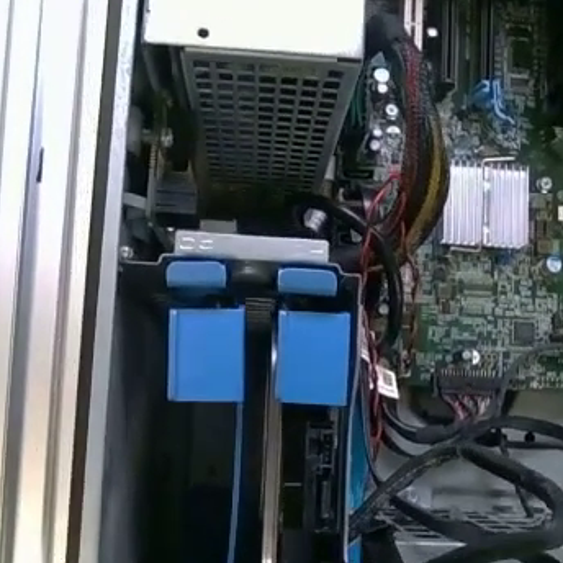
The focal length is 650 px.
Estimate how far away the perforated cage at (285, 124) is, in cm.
22.4
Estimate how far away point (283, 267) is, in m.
0.186
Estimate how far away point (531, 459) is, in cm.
33.7
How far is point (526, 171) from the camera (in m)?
0.328
